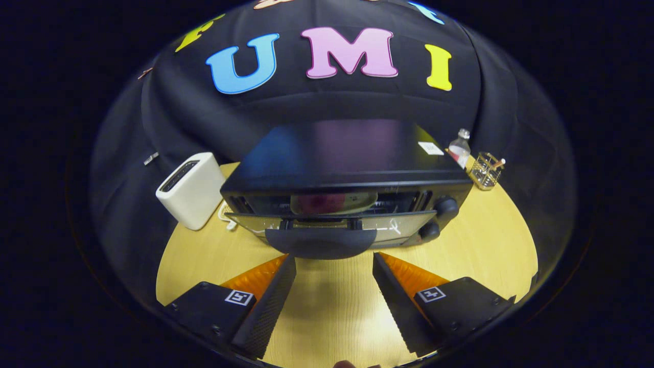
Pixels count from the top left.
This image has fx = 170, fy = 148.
Taking depth into account, the black toaster oven at x=347, y=168 and the small bottle at x=460, y=148 are 37.3cm apart.
Comparing the black toaster oven at x=347, y=168 and the small bottle at x=460, y=148, the smaller distance from the camera belongs to the black toaster oven.
Measured in 3D, the distance from point x=348, y=111 to the white slot toaster at x=192, y=189 is 65.2cm.
Between the white slot toaster at x=192, y=189 and point x=283, y=271, the greater distance from the camera belongs to the white slot toaster at x=192, y=189.
Point x=318, y=263 lies at roughly 27.3cm from the camera.
Looking through the camera, point x=454, y=272 is about 20.7cm away.
The scene depth at point x=348, y=299 is 21.4cm.
A string stretched from point x=454, y=272 to point x=241, y=139 would measure 91.0cm.
